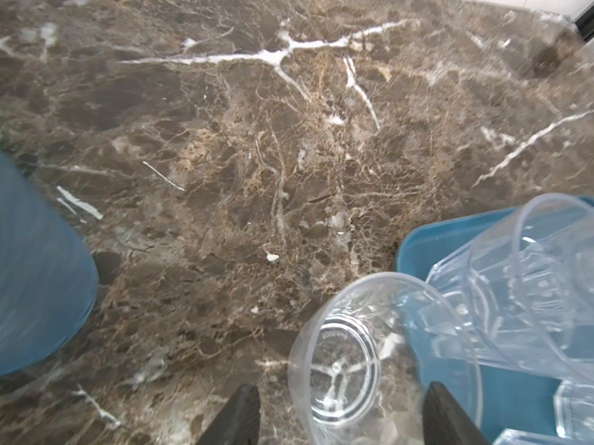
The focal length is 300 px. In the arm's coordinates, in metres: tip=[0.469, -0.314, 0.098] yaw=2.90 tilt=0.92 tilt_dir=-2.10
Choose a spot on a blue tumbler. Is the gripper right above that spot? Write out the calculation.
Blue tumbler: pixel (5, 270)
Spot straight below the gripper: (287, 385)
Gap right in the picture: about -0.093 m
Gap up in the picture: about 0.032 m
Picture right, in the arm's axes = (cos(yaw), sin(yaw)) = (cos(2.90), sin(2.90)) = (-0.971, 0.239)
Picture up, in the arm's axes = (-sin(yaw), cos(yaw)) = (-0.239, -0.971)
Move = gap right * picture right + gap up * picture up = -0.093 * (-0.971, 0.239) + 0.032 * (-0.239, -0.971) = (0.083, -0.053) m
Target = tip + move = (0.469, -0.314) + (0.083, -0.053) = (0.552, -0.367) m
Length of the move = sqrt(0.083^2 + (-0.053)^2) = 0.098 m
Lined up (within 0.02 m)? 0.098 >= 0.02, so no
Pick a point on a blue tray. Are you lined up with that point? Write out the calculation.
Blue tray: pixel (517, 394)
Spot straight below the gripper: (287, 385)
Gap right in the picture: about 0.164 m
Gap up in the picture: about -0.008 m
Picture right, in the arm's axes = (cos(yaw), sin(yaw)) = (cos(2.90), sin(2.90)) = (-0.971, 0.239)
Picture up, in the arm's axes = (-sin(yaw), cos(yaw)) = (-0.239, -0.971)
Move = gap right * picture right + gap up * picture up = 0.164 * (-0.971, 0.239) + (-0.008) * (-0.239, -0.971) = (-0.157, 0.047) m
Target = tip + move = (0.469, -0.314) + (-0.157, 0.047) = (0.312, -0.267) m
Length of the move = sqrt((-0.157)^2 + 0.047^2) = 0.164 m
Lined up (within 0.02 m)? 0.164 >= 0.02, so no
